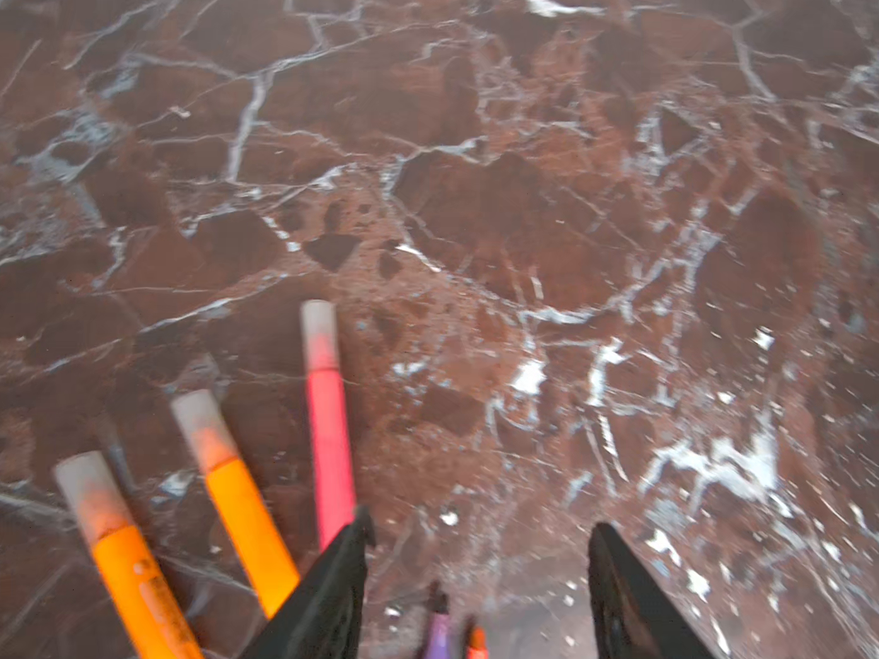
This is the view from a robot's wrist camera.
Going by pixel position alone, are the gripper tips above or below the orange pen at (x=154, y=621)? In the image, the gripper tips are above the orange pen at (x=154, y=621).
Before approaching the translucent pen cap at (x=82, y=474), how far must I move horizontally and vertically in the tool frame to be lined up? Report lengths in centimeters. You'd move 16.1 centimeters to the left and 4.9 centimeters down.
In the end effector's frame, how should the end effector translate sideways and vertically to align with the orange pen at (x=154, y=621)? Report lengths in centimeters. To line the gripper up with the orange pen at (x=154, y=621) in its own frame, it should move 12.2 centimeters to the left and 8.5 centimeters down.
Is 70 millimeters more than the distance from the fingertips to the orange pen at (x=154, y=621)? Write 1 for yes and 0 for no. 0
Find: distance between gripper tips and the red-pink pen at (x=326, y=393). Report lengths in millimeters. 129 millimeters.
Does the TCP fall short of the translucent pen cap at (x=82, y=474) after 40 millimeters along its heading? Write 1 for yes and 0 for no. 1
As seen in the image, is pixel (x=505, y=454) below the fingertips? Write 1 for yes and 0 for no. 0.
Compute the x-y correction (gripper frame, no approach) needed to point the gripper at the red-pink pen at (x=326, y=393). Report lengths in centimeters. The alignment correction needed for the red-pink pen at (x=326, y=393) in the gripper's frame is 7.0 centimeters to the left and 3.7 centimeters down.
